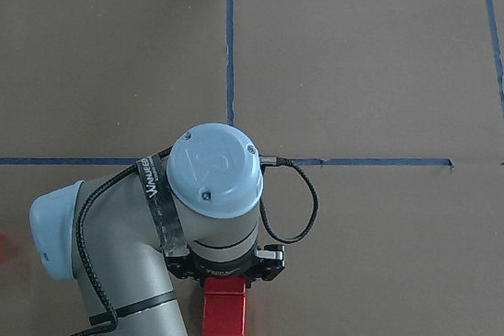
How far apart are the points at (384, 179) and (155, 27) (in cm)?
41.5
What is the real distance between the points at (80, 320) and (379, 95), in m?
0.527
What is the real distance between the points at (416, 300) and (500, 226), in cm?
16.0
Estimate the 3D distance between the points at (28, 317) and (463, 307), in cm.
55.7
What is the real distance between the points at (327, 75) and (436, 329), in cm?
39.8
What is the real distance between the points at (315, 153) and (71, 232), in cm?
47.1
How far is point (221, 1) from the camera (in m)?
0.990
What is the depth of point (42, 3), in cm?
98.9
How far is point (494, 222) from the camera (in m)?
0.867
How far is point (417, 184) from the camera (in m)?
0.890
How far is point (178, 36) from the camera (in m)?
0.976
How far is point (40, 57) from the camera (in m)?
0.955
